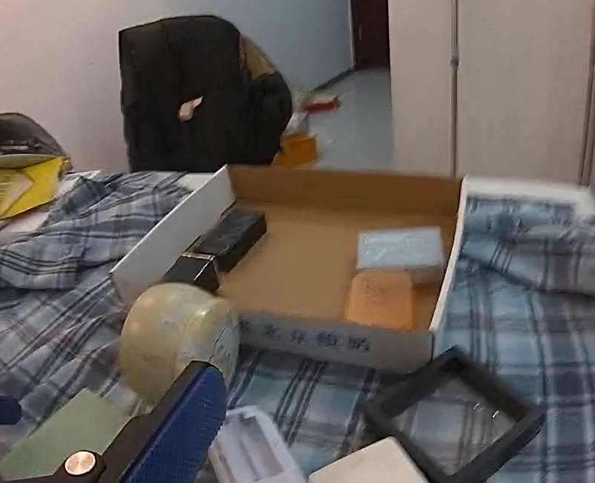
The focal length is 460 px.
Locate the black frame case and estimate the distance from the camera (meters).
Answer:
(454, 422), 0.224 meters

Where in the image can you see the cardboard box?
(342, 336)

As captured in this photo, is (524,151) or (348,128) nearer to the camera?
(524,151)

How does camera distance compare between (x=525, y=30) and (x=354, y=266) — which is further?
(x=525, y=30)

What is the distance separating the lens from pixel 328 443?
0.753ft

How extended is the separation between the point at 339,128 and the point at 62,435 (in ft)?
9.444

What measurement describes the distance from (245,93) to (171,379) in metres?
1.432

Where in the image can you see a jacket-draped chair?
(192, 93)

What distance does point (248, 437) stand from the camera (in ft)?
0.737

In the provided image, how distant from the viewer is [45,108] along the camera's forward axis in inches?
66.71

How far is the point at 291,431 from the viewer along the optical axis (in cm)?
24.0

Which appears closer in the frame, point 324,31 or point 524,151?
point 524,151

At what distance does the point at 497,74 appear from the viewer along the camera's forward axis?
1.475 meters

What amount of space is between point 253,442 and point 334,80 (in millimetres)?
4234

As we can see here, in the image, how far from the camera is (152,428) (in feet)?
0.277

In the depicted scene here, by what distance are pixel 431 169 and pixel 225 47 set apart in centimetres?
94.4

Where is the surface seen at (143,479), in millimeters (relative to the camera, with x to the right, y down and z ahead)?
(-31, 43, 75)

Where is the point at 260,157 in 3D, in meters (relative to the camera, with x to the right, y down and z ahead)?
(-0.143, -0.303, 1.673)

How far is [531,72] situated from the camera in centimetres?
140.4

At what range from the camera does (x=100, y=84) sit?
1.937m
